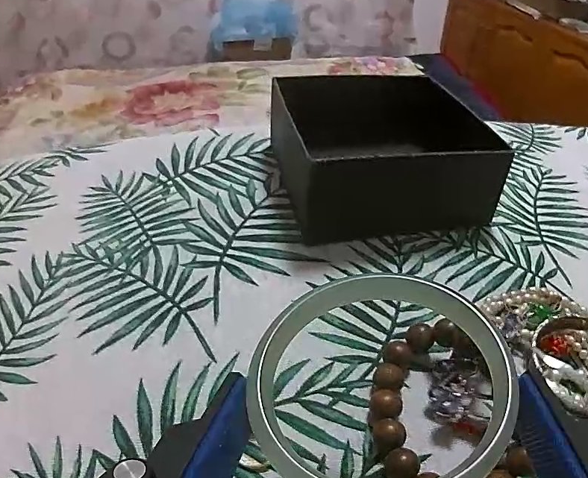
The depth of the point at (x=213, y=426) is 9.5 cm.
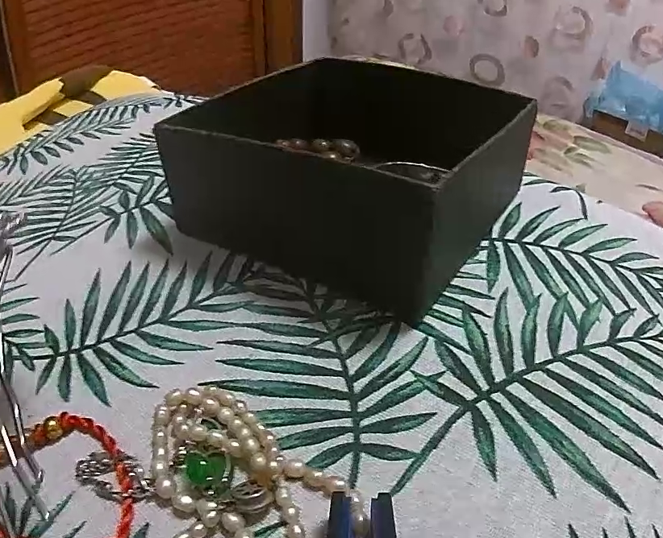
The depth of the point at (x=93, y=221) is 25.2 cm.
